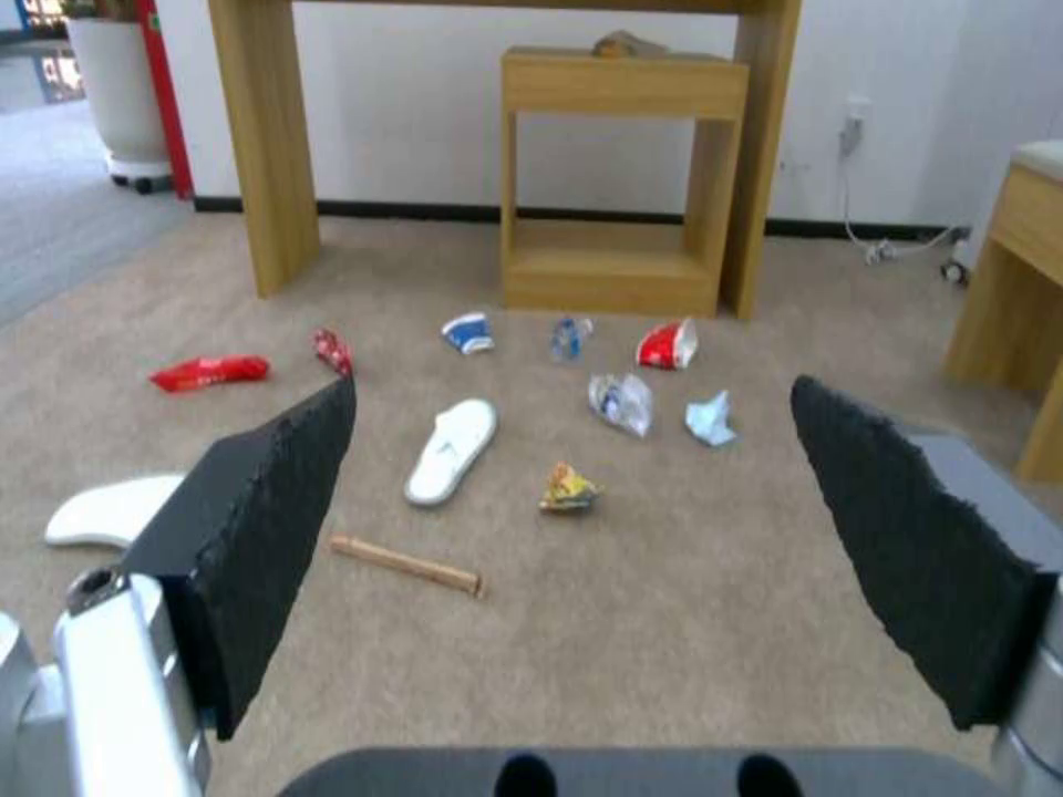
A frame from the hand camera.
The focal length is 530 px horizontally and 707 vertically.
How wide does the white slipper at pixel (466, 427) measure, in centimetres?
9.1 cm.
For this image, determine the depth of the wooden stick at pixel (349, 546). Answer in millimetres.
806 mm.
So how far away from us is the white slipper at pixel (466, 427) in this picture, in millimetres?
1001 mm.
